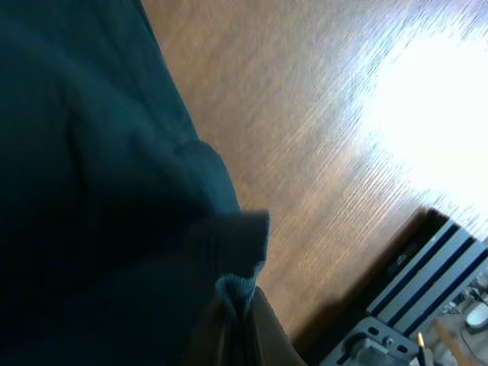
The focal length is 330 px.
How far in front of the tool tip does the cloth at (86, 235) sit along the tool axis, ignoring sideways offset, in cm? Approximately 14.8 cm.
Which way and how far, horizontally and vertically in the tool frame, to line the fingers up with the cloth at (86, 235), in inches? Left 4.7 in and down 3.0 in.
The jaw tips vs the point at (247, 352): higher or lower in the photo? Higher.
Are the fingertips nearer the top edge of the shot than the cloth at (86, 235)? No.
